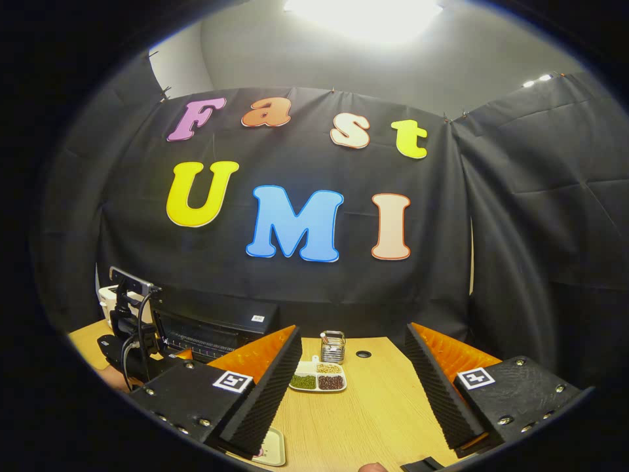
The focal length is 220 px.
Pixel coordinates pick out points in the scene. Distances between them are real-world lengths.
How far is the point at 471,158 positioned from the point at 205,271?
148.3 centimetres

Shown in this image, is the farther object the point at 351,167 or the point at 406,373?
the point at 351,167

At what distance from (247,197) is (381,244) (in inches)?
22.30

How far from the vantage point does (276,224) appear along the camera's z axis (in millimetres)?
767

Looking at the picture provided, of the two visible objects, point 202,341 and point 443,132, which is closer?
point 202,341

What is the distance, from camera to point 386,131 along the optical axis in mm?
991

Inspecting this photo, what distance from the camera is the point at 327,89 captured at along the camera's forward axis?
109.7 cm

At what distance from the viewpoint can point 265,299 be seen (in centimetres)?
74.0

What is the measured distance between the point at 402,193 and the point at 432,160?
0.36 m

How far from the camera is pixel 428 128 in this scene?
1.05 m

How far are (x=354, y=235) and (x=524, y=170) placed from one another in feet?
2.97

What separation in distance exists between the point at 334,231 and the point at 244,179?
1.454ft

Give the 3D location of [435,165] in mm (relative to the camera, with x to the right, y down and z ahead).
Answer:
(633, -444, 938)

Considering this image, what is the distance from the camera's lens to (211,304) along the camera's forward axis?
55.0cm

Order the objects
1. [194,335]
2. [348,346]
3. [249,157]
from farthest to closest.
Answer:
[249,157]
[348,346]
[194,335]

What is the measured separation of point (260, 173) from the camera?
2.695ft

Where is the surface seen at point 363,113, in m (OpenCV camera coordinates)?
(0.251, -0.833, 1.027)

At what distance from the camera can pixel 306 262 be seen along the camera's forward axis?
76.9cm

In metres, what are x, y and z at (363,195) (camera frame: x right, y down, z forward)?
(0.201, -0.191, 0.839)

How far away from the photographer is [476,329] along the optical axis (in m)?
0.68

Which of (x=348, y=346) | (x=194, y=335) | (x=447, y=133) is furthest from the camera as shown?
(x=447, y=133)

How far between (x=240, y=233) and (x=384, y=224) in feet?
1.85
